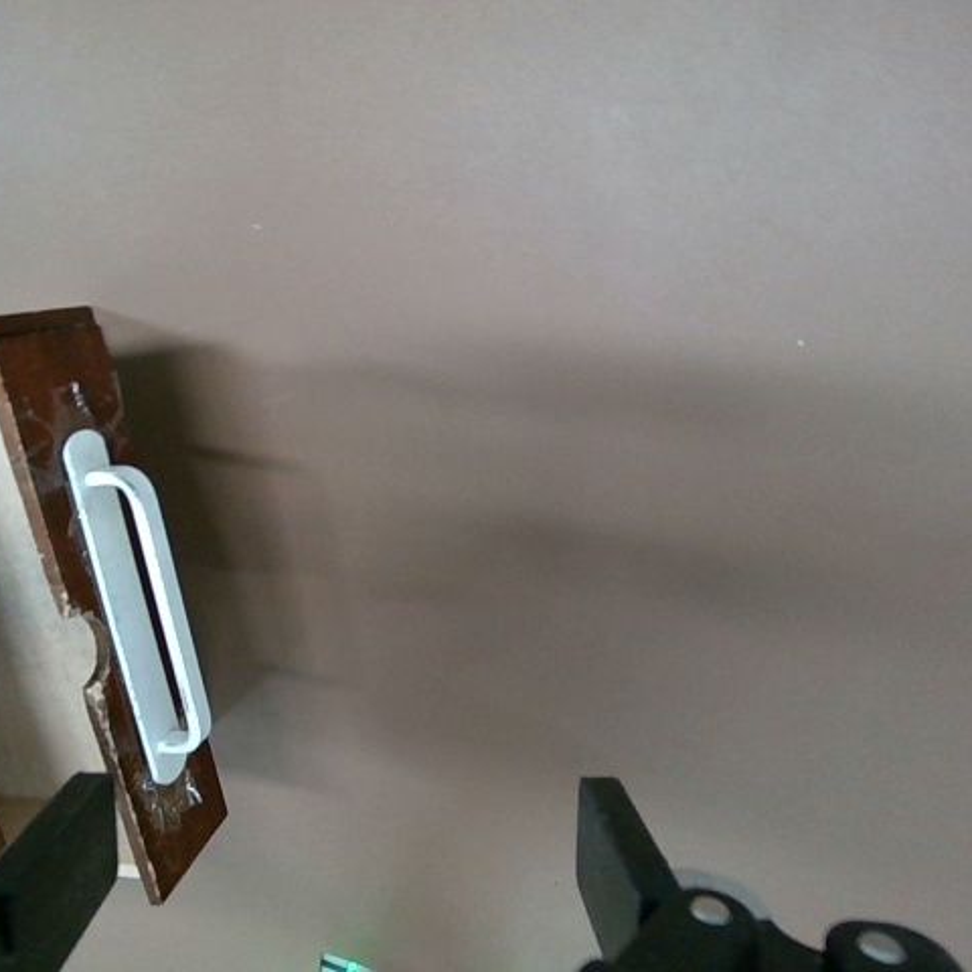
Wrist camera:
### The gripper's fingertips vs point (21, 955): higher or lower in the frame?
higher

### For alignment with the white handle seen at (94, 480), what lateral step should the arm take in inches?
left: 5.7

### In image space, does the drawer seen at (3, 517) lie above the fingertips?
yes

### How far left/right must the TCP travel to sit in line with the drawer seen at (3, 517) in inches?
left: 9.2

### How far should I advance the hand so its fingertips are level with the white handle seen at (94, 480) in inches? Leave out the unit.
10.0

